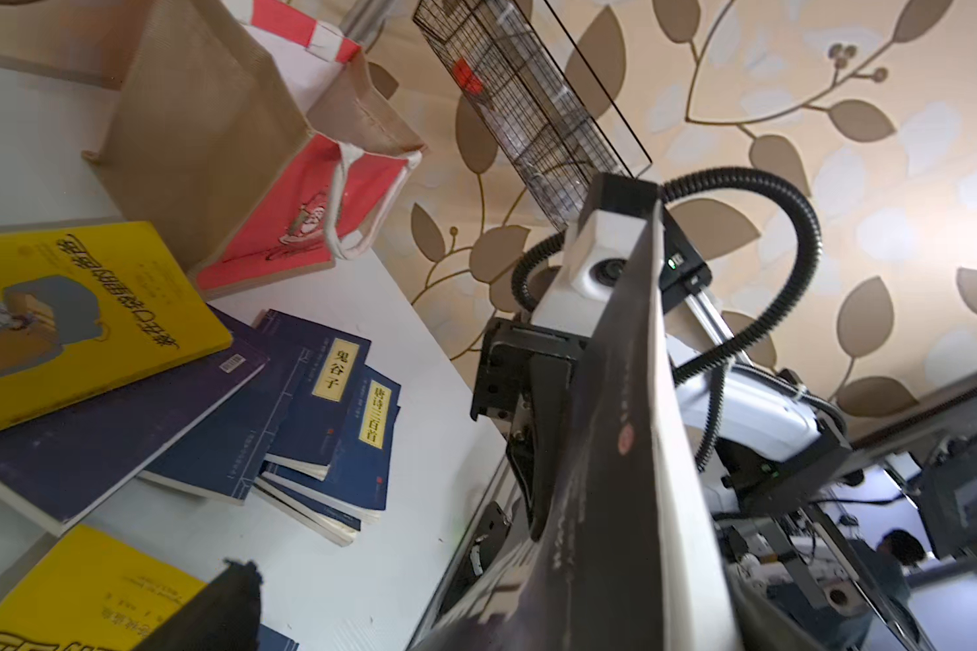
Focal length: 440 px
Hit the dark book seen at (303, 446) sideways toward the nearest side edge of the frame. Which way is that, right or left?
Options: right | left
left
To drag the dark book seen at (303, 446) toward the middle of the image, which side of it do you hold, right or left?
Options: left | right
right
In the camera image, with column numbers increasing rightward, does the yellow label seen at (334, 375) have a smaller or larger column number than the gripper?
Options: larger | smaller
smaller
